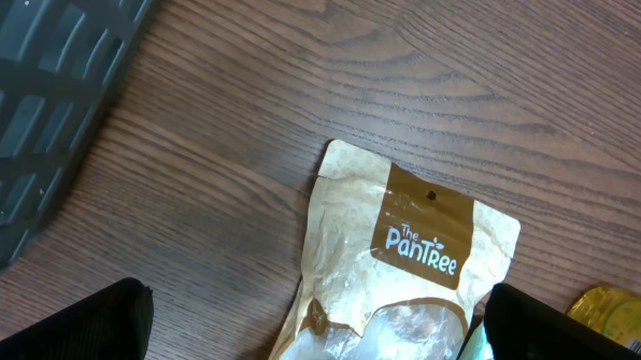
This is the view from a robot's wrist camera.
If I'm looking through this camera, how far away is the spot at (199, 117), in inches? 8.9 in
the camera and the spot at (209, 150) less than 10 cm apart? Nope
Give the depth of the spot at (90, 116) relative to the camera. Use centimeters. 19.6 cm
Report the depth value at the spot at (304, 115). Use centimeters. 23.2 cm
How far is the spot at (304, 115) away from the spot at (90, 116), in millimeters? 127 mm
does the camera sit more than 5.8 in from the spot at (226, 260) Yep
